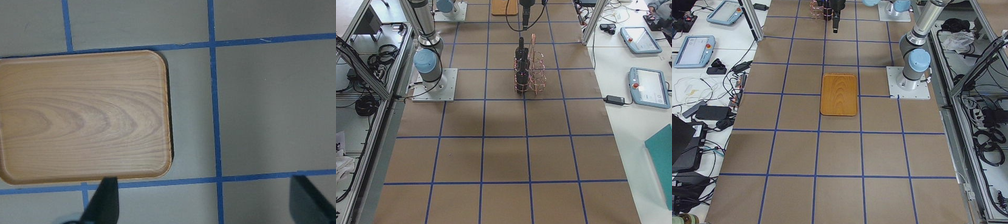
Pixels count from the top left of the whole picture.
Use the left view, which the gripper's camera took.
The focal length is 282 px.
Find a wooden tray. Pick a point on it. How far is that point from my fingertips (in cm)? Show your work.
Where the fingertips would meet: at (202, 183), depth ≈ 16.0 cm
Wooden tray: at (81, 115), depth ≈ 49.4 cm
Forward = object depth − fingertip depth = 49.4 − 16.0 = 33.4 cm
Right of the fingertips ≈ -18.5 cm
Down from the fingertips ≈ 0.1 cm
Total distance = √(forward² + right² + down²) = √(33.4² + (-18.5)² + 0.1²) = 38.2 cm
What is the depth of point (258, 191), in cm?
50.8
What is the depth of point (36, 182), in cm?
50.6
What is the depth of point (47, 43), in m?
0.483
